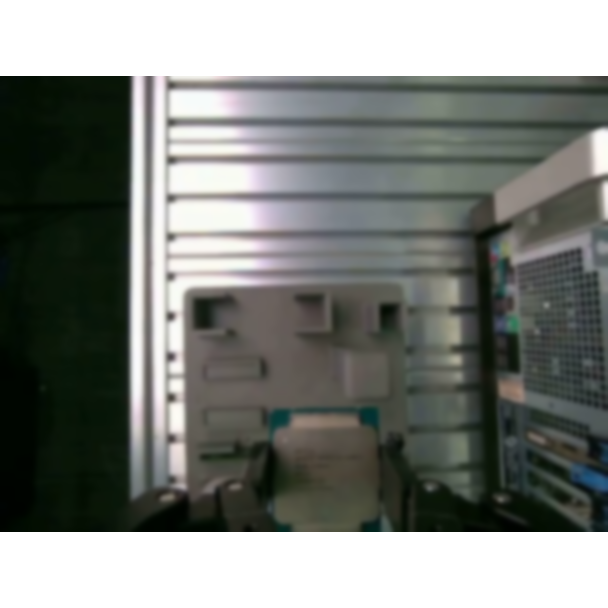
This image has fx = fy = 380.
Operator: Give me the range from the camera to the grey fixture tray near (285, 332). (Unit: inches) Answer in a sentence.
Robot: From the lens, the grey fixture tray near (285, 332) is about 15 inches away.
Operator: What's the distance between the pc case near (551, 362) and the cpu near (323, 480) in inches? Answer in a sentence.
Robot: Between the pc case near (551, 362) and the cpu near (323, 480), the distance is 9 inches.
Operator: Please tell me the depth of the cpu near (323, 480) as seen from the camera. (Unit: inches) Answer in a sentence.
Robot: The depth of the cpu near (323, 480) is 6 inches.
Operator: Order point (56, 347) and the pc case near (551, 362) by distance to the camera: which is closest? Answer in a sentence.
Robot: When point (56, 347) and the pc case near (551, 362) are compared by distance to the camera, the closer is the pc case near (551, 362).
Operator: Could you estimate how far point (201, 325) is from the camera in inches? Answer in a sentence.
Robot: Point (201, 325) is at a depth of 14 inches.
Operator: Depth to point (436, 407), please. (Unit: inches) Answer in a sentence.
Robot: In camera coordinates, point (436, 407) has a depth of 15 inches.
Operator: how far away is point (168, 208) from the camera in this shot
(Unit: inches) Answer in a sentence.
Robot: The scene depth at point (168, 208) is 15 inches.
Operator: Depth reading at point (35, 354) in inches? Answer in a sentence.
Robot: The z-distance from the camera to point (35, 354) is 46 inches.
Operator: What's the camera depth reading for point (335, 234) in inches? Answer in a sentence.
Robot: In this image, the depth of point (335, 234) is roughly 15 inches.
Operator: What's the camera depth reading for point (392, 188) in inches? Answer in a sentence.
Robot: Seen from the camera, point (392, 188) lies at a depth of 15 inches.
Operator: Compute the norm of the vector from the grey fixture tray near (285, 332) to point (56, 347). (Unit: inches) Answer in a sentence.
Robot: The grey fixture tray near (285, 332) and point (56, 347) are 44 inches apart.
